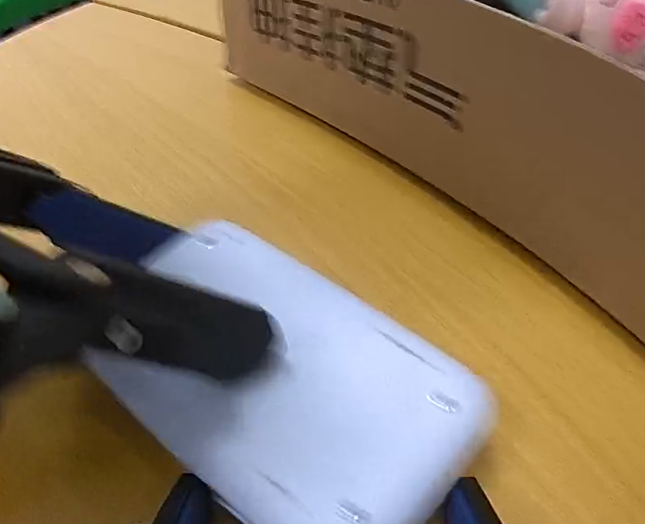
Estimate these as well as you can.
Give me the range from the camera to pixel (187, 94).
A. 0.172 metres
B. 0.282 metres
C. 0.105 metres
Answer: B
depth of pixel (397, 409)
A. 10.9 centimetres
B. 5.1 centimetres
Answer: A
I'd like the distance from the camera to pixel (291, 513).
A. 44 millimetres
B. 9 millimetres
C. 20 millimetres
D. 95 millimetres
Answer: D
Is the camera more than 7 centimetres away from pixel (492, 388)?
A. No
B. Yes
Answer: B
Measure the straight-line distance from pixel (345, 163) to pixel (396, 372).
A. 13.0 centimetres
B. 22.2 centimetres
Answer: A
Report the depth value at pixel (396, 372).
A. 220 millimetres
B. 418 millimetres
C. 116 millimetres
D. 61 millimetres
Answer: C
